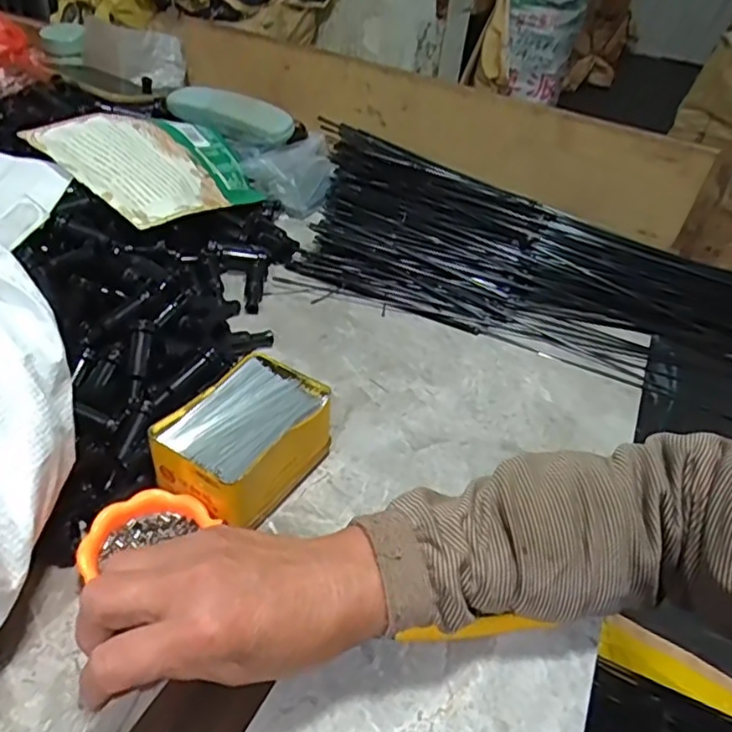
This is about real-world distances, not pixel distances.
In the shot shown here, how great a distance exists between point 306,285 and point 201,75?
467 millimetres

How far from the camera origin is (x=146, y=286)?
0.522m

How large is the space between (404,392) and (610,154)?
0.412 metres

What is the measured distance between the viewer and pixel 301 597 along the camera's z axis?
29.0cm

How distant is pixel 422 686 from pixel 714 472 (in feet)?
0.651

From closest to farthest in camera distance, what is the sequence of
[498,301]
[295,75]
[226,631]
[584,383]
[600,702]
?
[226,631]
[584,383]
[498,301]
[295,75]
[600,702]

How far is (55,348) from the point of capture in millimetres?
369

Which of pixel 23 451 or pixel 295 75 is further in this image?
pixel 295 75

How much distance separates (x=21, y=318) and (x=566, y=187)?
2.265 ft

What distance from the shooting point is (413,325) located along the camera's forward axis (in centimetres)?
61.8

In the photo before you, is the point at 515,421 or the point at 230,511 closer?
the point at 230,511

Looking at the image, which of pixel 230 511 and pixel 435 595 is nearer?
pixel 435 595

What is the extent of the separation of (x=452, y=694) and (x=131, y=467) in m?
0.243

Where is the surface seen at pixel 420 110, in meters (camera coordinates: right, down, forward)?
(0.071, -0.339, 0.821)

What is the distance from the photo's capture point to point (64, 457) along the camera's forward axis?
367mm

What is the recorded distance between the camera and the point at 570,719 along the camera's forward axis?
13.34 inches

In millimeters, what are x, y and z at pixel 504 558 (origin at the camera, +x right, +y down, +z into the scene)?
(72, 100, 322)

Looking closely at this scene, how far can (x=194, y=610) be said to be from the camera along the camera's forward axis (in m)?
0.261

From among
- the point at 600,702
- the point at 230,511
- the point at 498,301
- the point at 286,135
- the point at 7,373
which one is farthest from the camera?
the point at 600,702

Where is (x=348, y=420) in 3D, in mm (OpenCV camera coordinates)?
(-14, 44, 501)

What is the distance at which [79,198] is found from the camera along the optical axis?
0.575 meters

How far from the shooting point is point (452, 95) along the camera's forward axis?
0.759 meters

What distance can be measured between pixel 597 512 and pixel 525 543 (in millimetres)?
45
